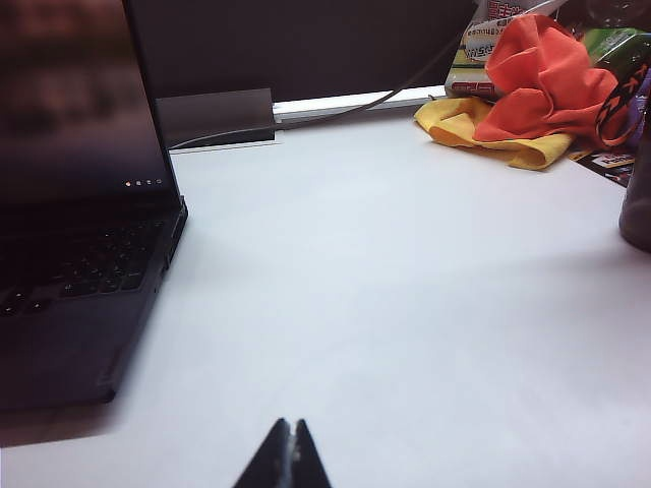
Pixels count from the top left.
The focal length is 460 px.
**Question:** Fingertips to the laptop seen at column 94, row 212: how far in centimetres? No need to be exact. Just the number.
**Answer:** 43

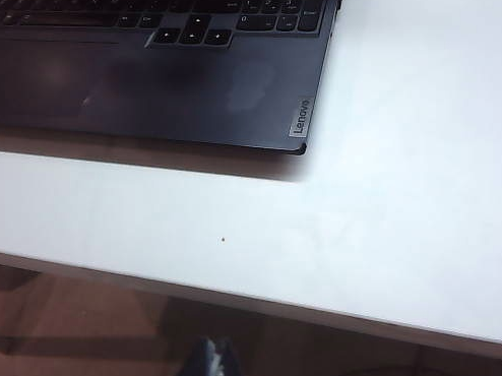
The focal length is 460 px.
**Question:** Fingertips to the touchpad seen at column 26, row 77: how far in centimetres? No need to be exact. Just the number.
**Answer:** 32

